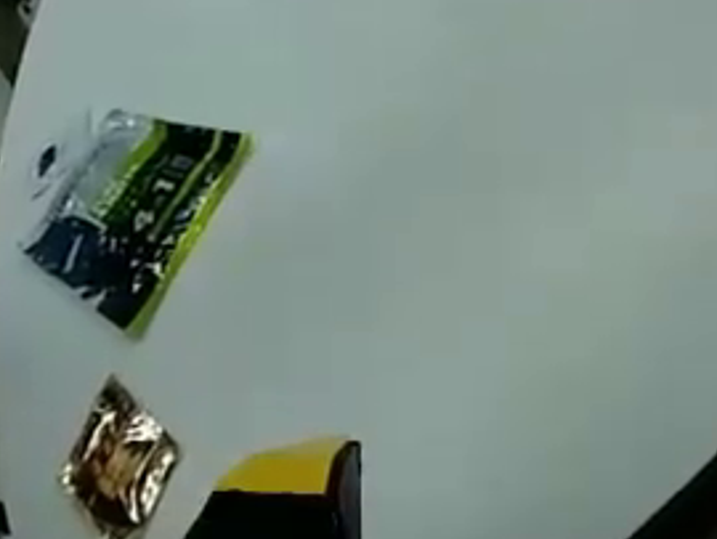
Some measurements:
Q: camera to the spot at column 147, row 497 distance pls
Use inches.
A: 8.1 in
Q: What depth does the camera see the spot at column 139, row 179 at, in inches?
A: 12.1 in
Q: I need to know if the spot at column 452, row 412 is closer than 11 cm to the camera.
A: no
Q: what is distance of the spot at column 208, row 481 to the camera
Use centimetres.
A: 19.9 cm
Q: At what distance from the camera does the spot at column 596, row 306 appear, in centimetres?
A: 17.2 cm
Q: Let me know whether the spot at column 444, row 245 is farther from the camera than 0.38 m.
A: no
